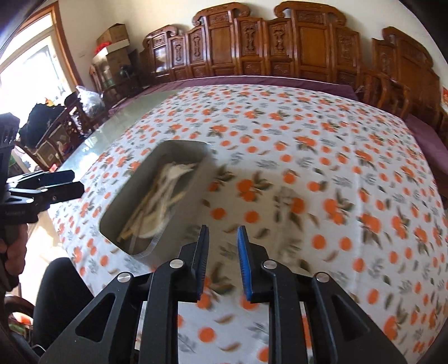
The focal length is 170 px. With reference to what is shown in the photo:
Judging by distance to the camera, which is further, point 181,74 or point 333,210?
point 181,74

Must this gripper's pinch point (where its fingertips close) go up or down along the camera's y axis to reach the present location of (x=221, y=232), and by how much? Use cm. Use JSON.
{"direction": "down", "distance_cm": 2.3}

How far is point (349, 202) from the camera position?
0.712ft

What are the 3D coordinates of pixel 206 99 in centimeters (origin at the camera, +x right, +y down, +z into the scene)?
(-6.0, -32.3, 56.2)

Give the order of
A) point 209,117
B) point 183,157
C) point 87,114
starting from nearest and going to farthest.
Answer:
point 183,157 < point 209,117 < point 87,114

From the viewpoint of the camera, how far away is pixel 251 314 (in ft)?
0.51

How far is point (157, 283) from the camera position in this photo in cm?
6.2

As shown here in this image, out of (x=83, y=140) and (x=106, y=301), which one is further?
(x=83, y=140)

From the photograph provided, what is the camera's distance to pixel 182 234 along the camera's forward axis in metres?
0.23

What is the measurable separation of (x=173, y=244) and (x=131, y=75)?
1.95 meters

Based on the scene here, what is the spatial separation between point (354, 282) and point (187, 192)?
0.825ft

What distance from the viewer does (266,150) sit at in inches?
12.63

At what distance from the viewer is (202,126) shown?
42.7cm

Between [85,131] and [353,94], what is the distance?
84.33 inches

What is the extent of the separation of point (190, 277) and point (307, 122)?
0.42 metres

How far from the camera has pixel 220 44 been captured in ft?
3.35

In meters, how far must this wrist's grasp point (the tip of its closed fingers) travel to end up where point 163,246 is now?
0.10

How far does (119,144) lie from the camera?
0.48 metres

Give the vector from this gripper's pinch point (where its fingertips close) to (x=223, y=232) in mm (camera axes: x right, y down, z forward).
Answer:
(0, 24, 101)

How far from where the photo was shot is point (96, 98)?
1.30 meters

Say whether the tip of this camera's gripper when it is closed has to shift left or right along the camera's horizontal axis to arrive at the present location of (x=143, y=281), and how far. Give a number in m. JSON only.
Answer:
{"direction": "left", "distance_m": 0.040}

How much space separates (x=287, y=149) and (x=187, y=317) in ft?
1.06

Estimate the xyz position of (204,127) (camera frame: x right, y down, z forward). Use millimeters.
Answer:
(-47, -157, 420)

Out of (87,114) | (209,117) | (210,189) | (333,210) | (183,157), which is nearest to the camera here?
(333,210)

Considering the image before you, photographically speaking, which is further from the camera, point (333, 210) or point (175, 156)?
point (175, 156)

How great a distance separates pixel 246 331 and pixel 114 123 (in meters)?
0.88

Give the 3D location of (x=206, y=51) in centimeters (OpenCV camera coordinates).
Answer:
(-14.0, -115.5, 110.9)
